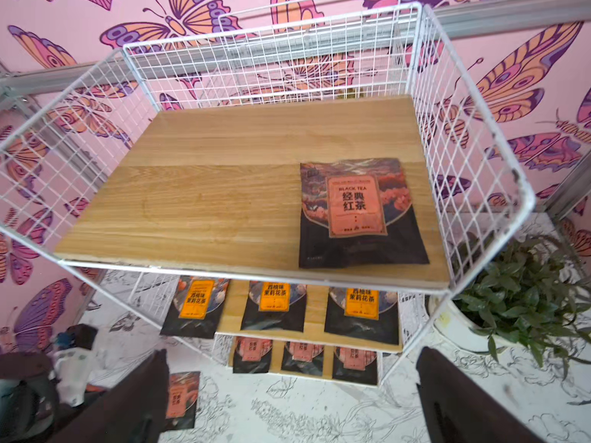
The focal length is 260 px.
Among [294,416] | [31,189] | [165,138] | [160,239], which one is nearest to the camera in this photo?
[160,239]

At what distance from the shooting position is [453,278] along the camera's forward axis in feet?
0.490

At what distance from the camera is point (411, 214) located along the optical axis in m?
0.172

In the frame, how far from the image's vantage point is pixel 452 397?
79 mm

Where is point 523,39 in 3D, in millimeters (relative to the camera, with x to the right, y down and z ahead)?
(354, -264, 400)

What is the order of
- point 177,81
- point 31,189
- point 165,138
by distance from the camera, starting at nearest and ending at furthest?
point 165,138
point 177,81
point 31,189

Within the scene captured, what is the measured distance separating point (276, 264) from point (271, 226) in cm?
2.9

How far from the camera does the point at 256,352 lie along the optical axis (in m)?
0.519

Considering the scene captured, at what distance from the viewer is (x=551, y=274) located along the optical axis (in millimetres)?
340

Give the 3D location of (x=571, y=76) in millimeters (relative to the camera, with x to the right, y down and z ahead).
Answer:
(461, -226, 432)

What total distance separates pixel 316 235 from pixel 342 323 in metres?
0.162

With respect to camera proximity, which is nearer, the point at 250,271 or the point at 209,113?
the point at 250,271

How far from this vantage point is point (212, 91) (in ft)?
1.694

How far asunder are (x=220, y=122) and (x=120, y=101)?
45.4 cm

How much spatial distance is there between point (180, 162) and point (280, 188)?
0.351ft

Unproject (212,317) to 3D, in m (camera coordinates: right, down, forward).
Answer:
(-0.104, 0.111, 0.321)

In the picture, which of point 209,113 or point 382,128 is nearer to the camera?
point 382,128

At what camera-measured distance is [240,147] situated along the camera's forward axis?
0.800ft

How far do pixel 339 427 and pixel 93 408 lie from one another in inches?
19.32

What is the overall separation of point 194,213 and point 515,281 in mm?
397

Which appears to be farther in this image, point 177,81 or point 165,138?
point 177,81

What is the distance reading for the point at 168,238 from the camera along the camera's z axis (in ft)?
0.623

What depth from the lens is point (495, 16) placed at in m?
0.365
